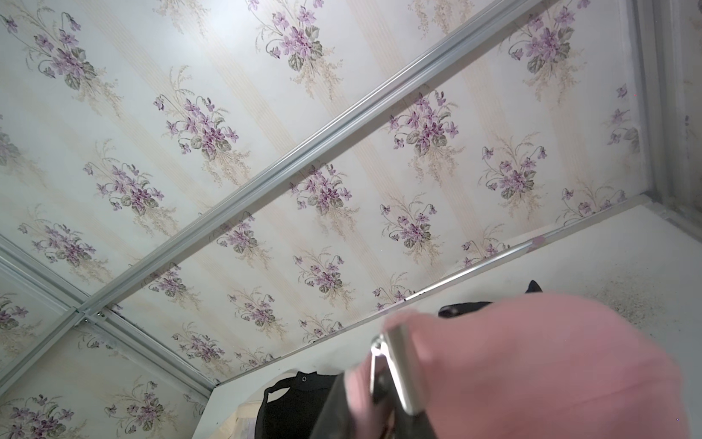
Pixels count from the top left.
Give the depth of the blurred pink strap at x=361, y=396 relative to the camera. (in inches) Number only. 3.2
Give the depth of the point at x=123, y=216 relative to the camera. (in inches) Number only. 25.0
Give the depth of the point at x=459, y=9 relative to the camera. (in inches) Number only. 16.5
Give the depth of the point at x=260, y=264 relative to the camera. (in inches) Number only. 27.0
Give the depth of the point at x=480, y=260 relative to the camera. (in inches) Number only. 24.9
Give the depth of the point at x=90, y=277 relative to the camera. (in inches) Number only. 28.1
